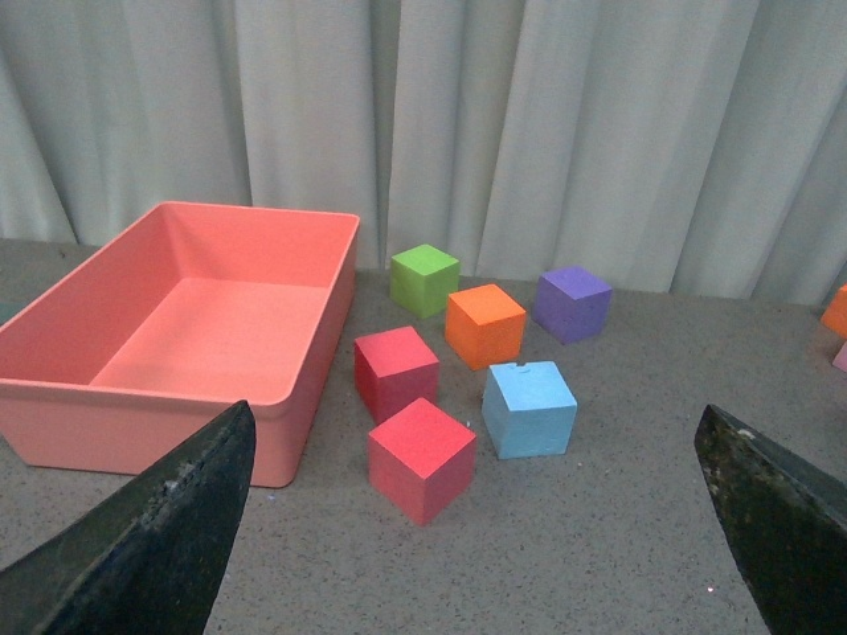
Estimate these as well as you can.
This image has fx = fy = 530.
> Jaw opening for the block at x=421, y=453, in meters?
~0.081 m
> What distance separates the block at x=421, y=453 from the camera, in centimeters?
~38.6 cm
